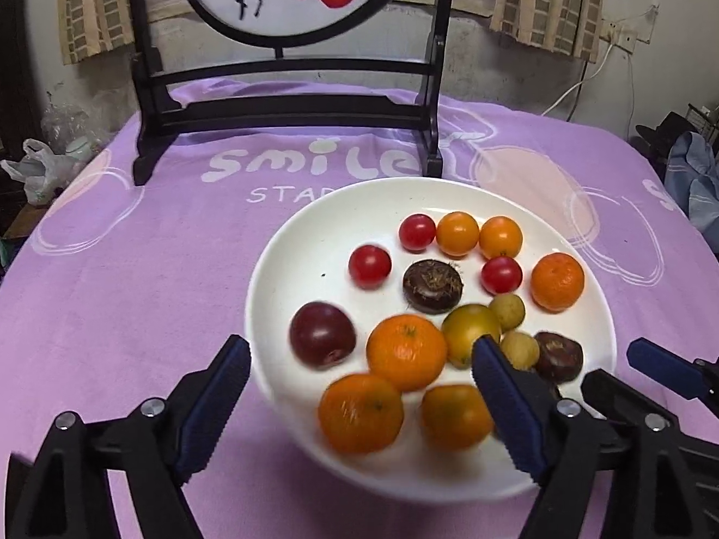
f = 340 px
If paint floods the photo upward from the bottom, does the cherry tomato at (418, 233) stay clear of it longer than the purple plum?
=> yes
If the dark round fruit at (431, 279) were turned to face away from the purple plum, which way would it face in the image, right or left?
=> right
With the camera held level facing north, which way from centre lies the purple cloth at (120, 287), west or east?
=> west
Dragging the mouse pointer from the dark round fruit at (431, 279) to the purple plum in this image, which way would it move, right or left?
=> left
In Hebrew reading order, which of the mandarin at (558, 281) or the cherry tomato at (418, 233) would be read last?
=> the cherry tomato
